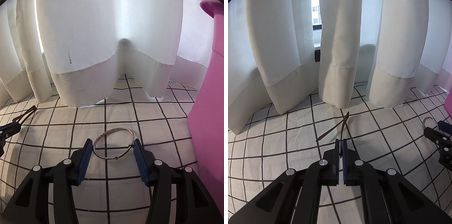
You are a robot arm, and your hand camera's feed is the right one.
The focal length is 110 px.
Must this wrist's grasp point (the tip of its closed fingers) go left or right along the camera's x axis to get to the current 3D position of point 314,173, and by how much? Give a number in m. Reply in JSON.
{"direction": "left", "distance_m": 0.018}

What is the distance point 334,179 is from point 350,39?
140 mm

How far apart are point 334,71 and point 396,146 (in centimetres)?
13.7

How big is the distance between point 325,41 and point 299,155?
0.155 meters

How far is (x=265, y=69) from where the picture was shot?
10.1 cm

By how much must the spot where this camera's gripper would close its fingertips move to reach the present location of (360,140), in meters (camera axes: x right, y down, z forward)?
(0.027, 0.000, 0.009)

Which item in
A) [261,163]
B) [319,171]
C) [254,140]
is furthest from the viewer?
[254,140]

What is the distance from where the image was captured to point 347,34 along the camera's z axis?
100 millimetres

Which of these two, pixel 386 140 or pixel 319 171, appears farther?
pixel 386 140

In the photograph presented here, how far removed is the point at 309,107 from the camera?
0.594ft

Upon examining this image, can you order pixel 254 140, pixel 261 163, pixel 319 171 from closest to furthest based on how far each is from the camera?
pixel 319 171 < pixel 261 163 < pixel 254 140

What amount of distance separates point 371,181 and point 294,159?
0.345 ft

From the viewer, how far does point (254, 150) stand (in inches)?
4.81

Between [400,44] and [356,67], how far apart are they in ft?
0.230

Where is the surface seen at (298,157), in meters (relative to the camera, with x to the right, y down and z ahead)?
(-0.055, 0.060, 0.122)

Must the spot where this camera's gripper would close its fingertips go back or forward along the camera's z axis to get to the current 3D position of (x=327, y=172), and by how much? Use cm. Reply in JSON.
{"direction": "back", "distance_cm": 6.2}

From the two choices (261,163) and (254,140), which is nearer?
(261,163)

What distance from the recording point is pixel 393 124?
6.11 inches

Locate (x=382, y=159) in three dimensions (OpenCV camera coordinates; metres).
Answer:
(0.055, 0.061, 0.119)

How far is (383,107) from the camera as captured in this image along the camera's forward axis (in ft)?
0.587

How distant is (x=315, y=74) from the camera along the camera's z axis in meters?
0.193

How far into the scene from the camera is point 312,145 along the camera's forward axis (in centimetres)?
13.5

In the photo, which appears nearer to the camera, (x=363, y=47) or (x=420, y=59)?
(x=420, y=59)

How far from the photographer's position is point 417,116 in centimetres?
16.5

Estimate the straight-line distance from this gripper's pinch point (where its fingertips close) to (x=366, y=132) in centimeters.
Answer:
4.3

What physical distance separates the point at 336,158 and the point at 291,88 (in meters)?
0.130

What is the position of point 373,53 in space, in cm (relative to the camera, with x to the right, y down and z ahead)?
(7.1, -12.4, 19.0)
